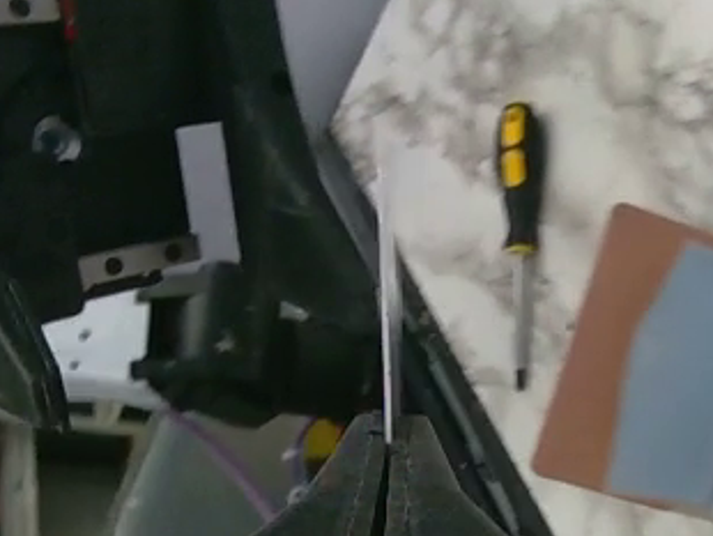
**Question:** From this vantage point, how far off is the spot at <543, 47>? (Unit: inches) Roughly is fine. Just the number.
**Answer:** 20

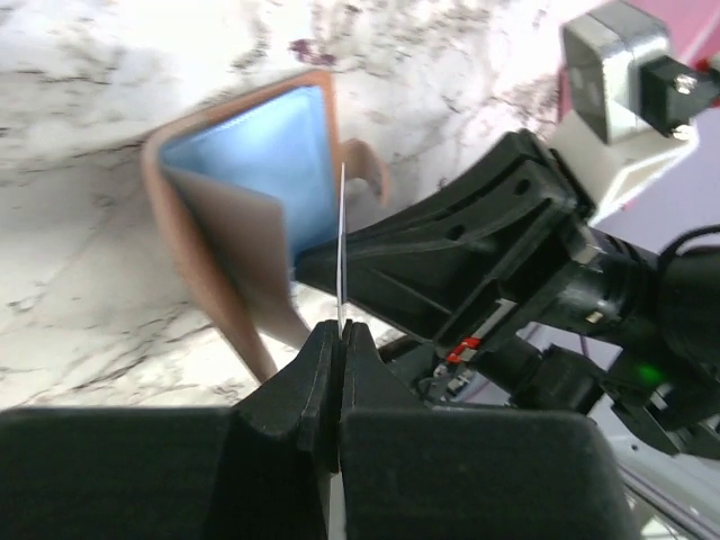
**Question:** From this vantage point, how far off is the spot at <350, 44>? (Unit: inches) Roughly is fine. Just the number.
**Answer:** 8

